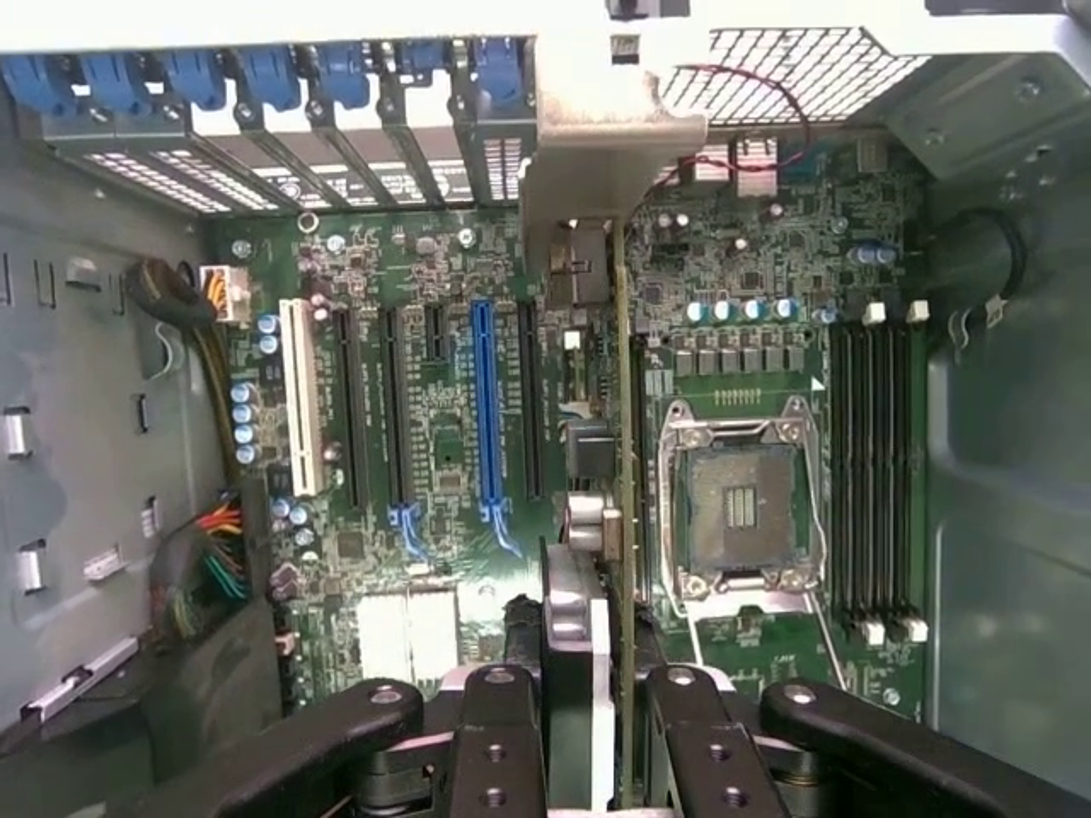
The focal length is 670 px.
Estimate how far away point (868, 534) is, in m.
0.317
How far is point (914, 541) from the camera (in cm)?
31.9
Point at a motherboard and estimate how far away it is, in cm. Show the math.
Position in the image: (427, 404)
Edges: (235, 433), (920, 429)
Size in pixels = sqrt((920 - 235)^2 + (433 - 429)^2) = 685 px
Physical size: about 31.5 cm
Distance from the camera = focal length * physical size / size in pixels = 670 * 31.5 / 685 = 30.8 cm
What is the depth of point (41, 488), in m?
0.192
